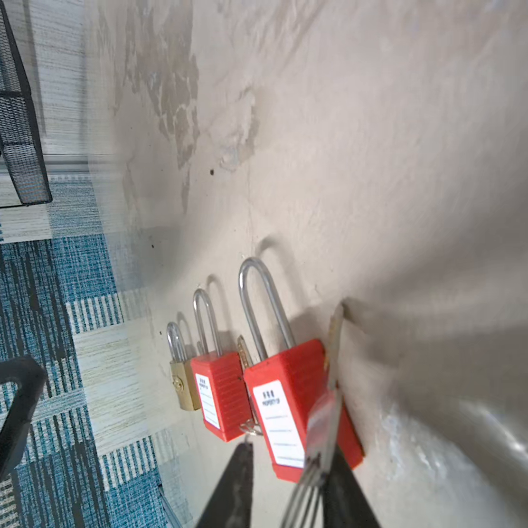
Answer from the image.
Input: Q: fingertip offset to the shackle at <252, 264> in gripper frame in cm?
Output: left: 1.4, up: 2.7, forward: 7.5
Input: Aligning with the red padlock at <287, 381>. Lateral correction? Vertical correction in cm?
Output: right: 0.1, up: 0.5
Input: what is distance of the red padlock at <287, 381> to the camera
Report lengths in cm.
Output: 11.6
